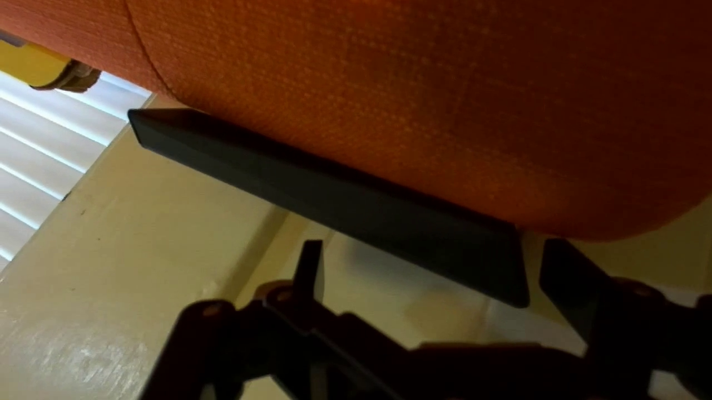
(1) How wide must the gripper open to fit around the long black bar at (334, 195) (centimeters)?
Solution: 2.5 cm
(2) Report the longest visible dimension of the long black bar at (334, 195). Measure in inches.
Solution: 6.7 in
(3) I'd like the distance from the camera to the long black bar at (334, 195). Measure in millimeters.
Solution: 157 mm
